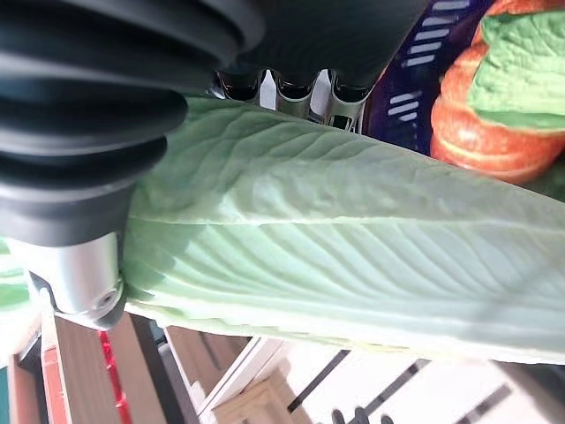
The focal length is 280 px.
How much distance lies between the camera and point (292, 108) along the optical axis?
0.124 meters

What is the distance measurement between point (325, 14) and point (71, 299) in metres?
0.101

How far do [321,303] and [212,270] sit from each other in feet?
0.130

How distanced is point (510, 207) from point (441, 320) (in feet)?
0.170

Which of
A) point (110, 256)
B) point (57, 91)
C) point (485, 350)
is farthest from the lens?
point (485, 350)

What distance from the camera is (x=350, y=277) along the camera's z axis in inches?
3.77

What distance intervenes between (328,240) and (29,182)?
0.256ft

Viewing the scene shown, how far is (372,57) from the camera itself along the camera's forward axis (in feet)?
0.299

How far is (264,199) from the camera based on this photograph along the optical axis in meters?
0.092

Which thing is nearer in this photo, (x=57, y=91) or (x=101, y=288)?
(x=57, y=91)

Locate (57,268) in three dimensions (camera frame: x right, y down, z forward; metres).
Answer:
(-0.051, 0.011, 0.068)

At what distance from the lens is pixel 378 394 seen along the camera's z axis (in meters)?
0.440

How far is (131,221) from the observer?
0.094 meters

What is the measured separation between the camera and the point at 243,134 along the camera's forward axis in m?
0.098

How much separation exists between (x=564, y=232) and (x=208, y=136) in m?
0.137

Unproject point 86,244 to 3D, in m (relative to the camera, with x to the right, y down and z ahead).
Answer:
(-0.043, 0.005, 0.066)

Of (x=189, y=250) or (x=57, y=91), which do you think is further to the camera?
(x=189, y=250)

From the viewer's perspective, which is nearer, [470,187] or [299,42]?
[299,42]

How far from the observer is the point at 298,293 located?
9.7cm

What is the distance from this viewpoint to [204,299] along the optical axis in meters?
0.095

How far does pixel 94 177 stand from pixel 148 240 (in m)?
0.042

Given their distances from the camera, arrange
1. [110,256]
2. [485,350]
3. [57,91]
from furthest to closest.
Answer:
[485,350], [110,256], [57,91]

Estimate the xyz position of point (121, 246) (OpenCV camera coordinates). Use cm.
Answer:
(-4.3, 0.7, 8.1)
